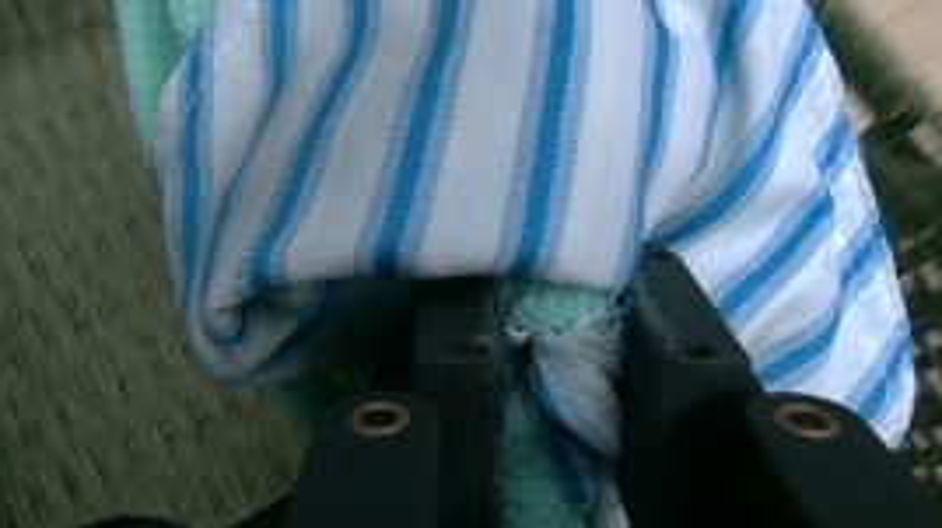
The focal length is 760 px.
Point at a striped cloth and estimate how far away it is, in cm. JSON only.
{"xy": [502, 85], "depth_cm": 8.9}
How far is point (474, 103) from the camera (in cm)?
8.9
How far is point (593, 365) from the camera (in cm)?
9.2
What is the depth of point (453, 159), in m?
0.089
